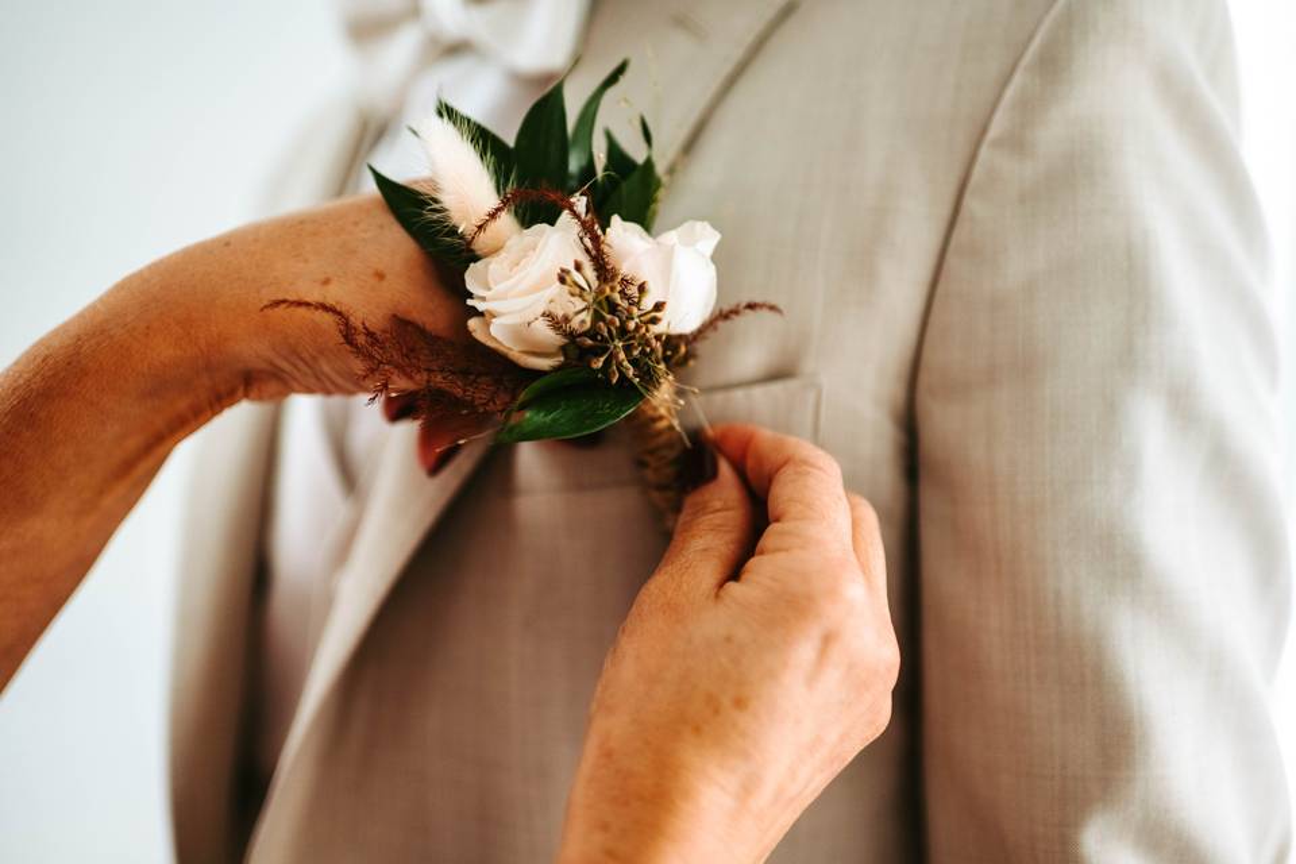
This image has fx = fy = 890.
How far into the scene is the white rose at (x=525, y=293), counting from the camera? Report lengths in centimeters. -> About 23.0 cm.
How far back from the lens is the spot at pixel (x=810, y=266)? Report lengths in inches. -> About 12.7 in.
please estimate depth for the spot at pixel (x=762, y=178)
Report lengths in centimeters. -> About 33.6 cm.
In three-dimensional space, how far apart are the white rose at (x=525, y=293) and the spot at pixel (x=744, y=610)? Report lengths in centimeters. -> About 9.8 cm.
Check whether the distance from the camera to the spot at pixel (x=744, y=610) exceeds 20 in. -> Nope.
